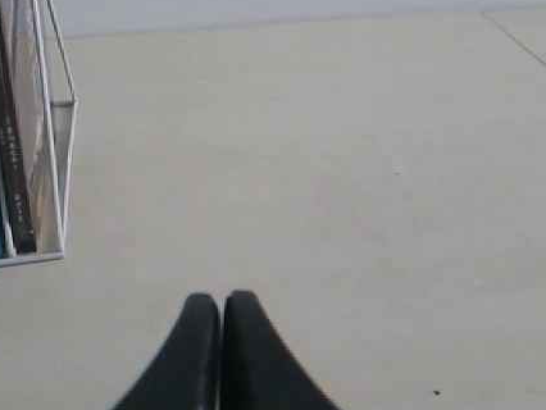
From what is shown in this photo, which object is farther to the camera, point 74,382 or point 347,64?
point 347,64

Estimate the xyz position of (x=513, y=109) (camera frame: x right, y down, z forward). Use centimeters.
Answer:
(19.5, -7.9, 53.1)

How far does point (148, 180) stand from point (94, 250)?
78 mm

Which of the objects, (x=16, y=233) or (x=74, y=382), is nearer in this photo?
(x=74, y=382)

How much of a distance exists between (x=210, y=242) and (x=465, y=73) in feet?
1.03

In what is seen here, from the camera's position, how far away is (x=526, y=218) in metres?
0.42

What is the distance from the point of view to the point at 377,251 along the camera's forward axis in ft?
1.29

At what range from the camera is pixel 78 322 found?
13.46 inches

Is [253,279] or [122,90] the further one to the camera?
[122,90]

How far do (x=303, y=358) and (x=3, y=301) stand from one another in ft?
0.56

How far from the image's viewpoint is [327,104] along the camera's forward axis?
21.06 inches

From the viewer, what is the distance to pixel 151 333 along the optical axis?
1.107ft

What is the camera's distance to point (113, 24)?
637 millimetres

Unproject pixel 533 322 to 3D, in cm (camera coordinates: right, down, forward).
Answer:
(13.8, 6.2, 35.4)

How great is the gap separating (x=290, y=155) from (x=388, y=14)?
29.7cm

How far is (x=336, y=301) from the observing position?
36.0 centimetres

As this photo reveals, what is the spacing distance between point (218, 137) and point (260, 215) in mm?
101

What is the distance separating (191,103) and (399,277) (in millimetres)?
248

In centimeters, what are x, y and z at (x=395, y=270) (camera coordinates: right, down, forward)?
(7.1, 3.8, 38.0)

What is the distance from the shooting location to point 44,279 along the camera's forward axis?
366 mm

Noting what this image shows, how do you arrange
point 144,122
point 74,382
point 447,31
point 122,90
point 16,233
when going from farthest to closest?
point 447,31 > point 122,90 > point 144,122 > point 16,233 > point 74,382

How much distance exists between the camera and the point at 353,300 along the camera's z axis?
0.36 meters

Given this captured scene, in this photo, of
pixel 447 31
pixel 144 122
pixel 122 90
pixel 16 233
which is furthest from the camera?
pixel 447 31
